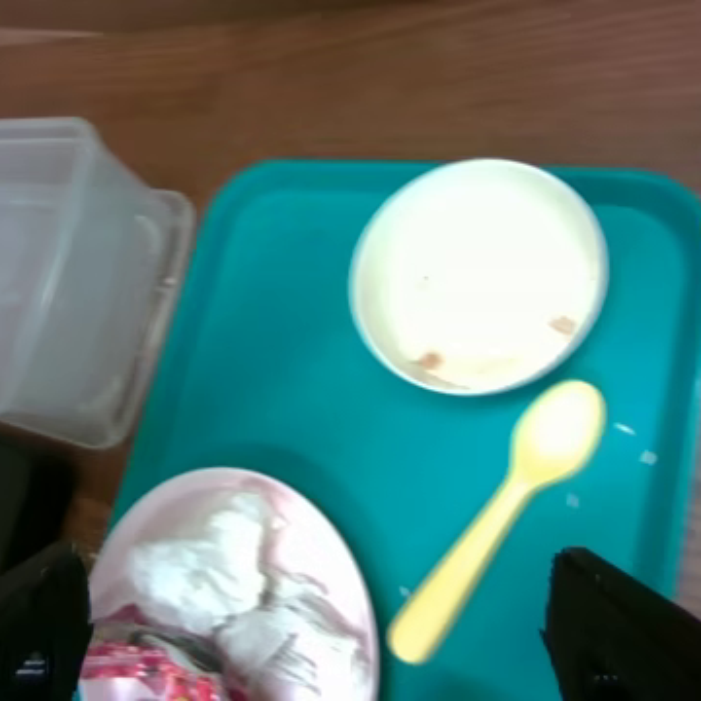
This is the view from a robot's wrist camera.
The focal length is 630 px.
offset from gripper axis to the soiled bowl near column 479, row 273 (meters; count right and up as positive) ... [0.09, -0.03]
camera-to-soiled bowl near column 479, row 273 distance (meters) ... 0.34
